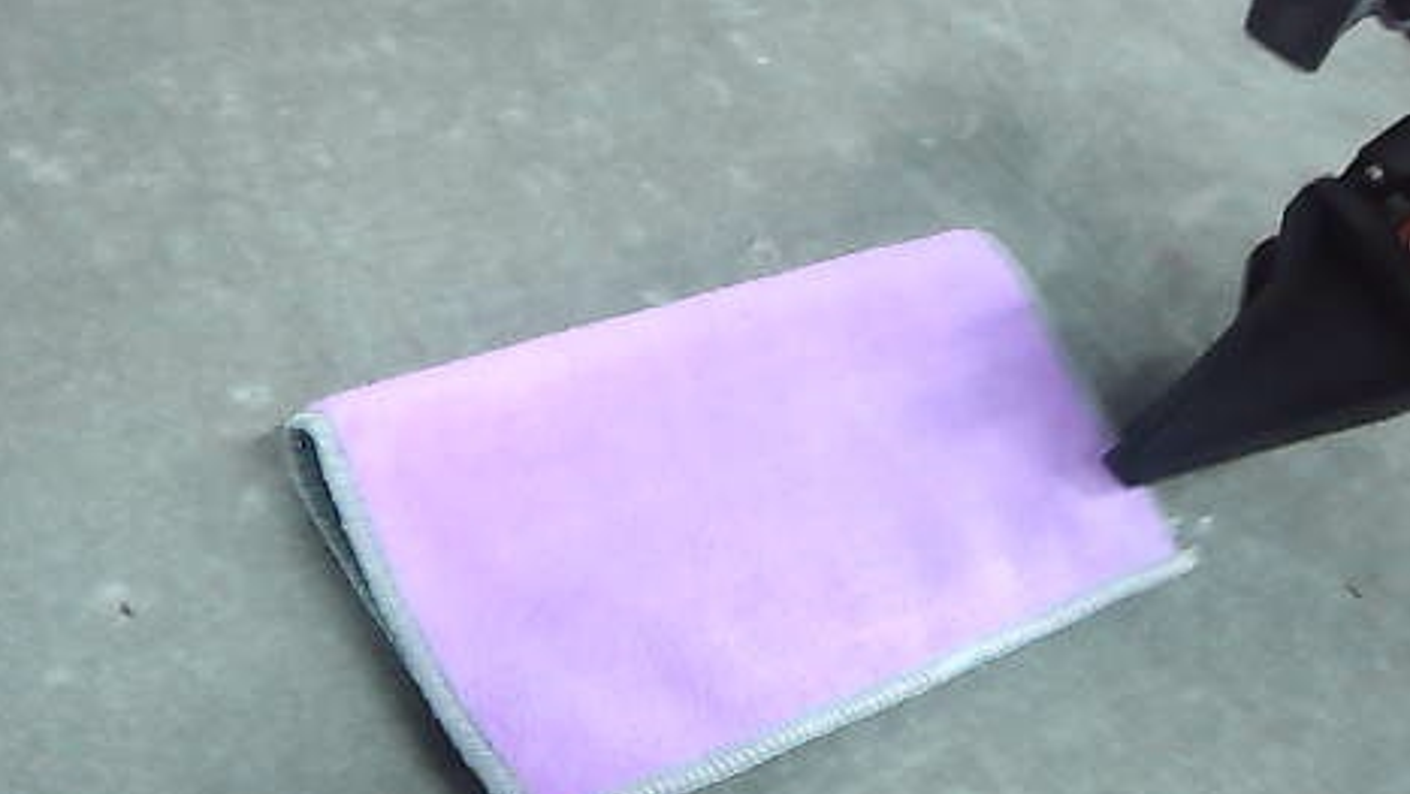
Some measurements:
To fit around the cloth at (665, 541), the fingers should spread 0.13m.
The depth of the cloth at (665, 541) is 0.35m.
